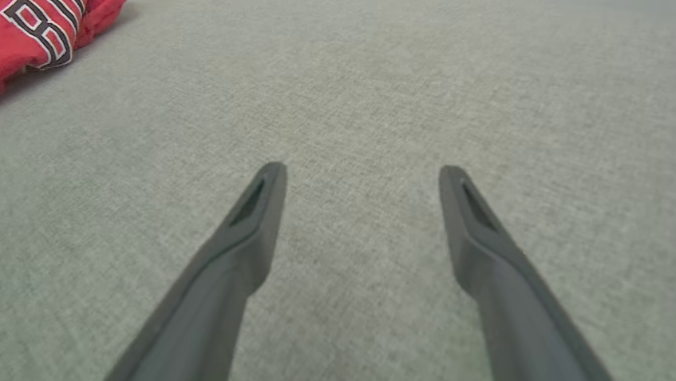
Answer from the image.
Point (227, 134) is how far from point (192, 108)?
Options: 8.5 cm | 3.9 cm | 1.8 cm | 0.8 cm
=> 3.9 cm
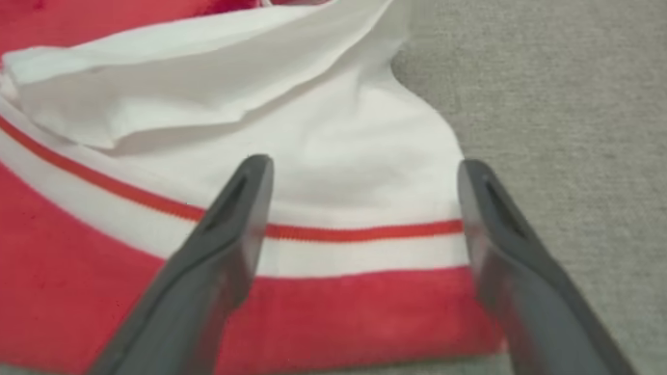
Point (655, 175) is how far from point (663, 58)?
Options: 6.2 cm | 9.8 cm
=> 6.2 cm
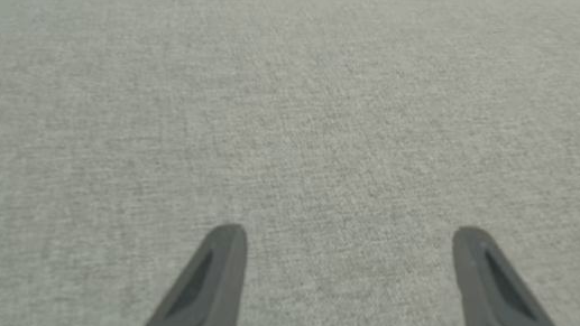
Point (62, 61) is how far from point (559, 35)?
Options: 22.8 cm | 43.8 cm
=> 22.8 cm
